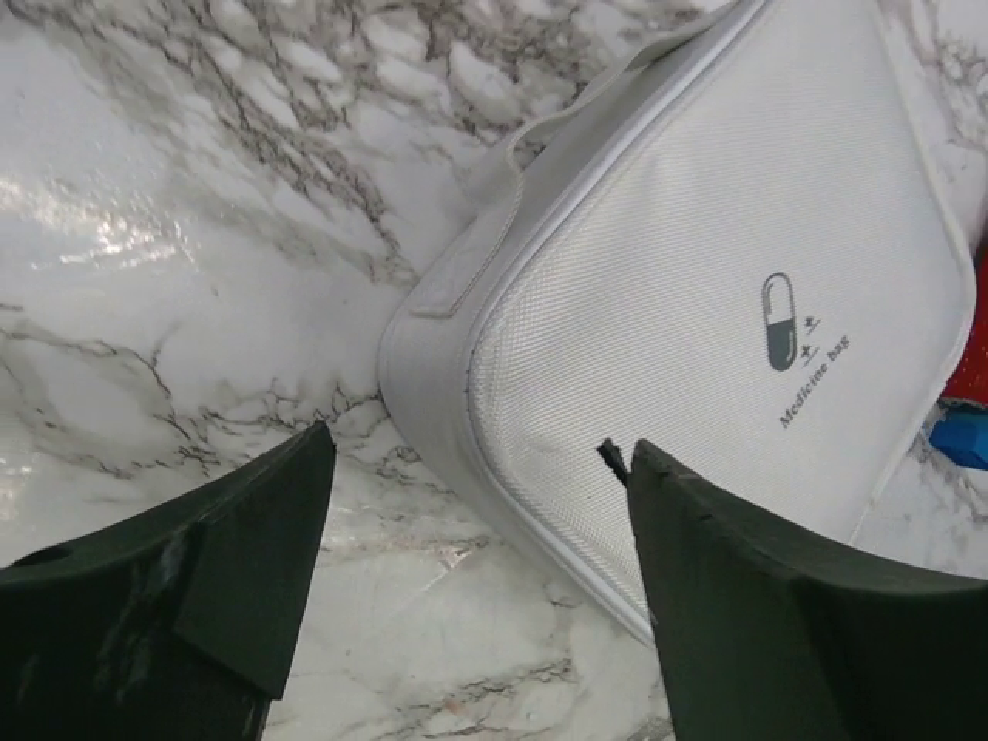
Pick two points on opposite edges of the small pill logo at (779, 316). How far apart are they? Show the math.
True size ≈ 3.9 cm
Edges: (776, 274), (783, 371)
Size in the image = √((783 - 776)² + (371 - 274)²) = 97 px
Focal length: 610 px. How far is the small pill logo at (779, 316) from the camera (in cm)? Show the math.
Depth = focal length · true size / size in the image = 610 · 3.9 / 97 = 24.5 cm
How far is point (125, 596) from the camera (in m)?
0.068
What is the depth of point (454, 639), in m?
0.285
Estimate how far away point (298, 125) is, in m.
0.227
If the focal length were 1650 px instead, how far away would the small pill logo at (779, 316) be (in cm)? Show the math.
Depth = focal length · true size / size in the image = 1650 · 3.9 / 97 = 66.3 cm
